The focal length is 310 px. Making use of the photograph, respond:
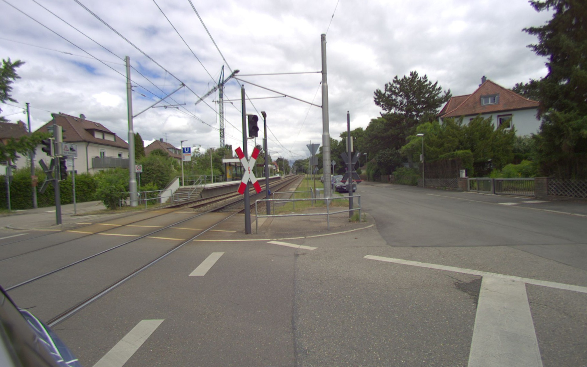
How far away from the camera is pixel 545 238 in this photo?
6.84m

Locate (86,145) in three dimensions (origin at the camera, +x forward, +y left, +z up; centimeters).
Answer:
(3892, 2583, 454)

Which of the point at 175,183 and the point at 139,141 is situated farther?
the point at 139,141

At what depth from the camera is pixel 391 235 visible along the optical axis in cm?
795

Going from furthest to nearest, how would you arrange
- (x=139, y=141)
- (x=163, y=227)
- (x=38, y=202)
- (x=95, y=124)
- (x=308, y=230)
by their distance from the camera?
(x=95, y=124), (x=139, y=141), (x=38, y=202), (x=163, y=227), (x=308, y=230)

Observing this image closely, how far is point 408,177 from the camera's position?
113 ft

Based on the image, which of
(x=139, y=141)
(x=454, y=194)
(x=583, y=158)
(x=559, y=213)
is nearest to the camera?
(x=559, y=213)

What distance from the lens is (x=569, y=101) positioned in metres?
12.2

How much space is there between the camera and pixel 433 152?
26.5 metres

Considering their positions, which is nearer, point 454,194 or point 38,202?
point 454,194

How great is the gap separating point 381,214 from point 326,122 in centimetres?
639

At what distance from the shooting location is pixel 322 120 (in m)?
17.2

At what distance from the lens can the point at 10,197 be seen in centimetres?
2335

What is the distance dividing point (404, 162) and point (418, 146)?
18.2 metres

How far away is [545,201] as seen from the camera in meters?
13.9

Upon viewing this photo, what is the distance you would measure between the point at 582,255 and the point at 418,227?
3.95 metres

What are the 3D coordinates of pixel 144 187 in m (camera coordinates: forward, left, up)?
(23.79, 11.25, -0.39)

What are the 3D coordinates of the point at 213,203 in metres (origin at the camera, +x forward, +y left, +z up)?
(21.30, 5.24, -1.43)

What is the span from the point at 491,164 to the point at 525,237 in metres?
24.8

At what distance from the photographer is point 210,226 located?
1012 cm

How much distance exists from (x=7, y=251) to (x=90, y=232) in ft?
7.81

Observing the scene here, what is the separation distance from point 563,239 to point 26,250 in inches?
478
